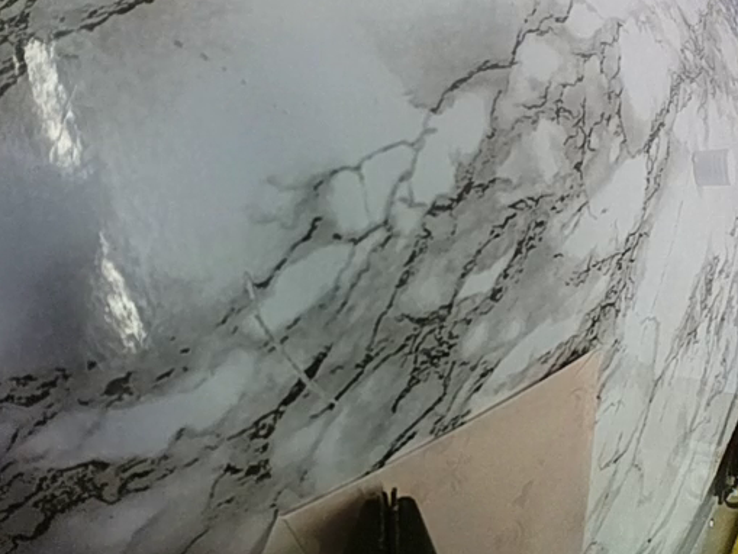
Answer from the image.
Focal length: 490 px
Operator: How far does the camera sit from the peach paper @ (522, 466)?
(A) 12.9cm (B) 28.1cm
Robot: (A) 12.9cm
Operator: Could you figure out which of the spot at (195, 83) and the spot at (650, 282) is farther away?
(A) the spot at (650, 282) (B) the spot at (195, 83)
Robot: (A) the spot at (650, 282)
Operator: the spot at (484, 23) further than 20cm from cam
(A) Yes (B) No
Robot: (B) No
